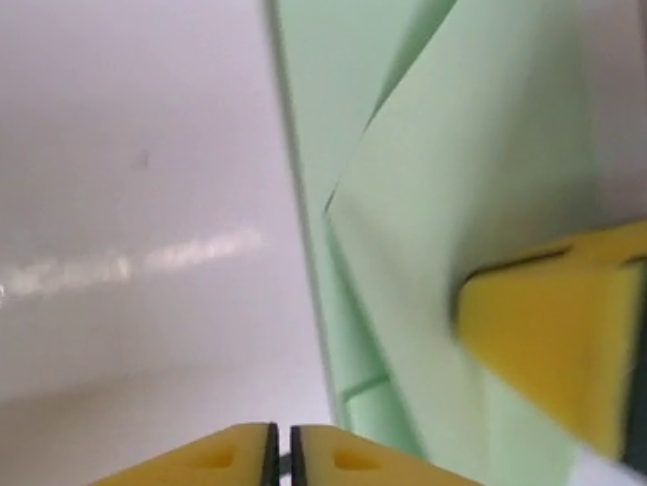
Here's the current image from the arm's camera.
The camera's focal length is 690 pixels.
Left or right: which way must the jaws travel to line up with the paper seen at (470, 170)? Right.
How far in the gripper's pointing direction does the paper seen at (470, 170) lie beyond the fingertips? 2.8 inches.
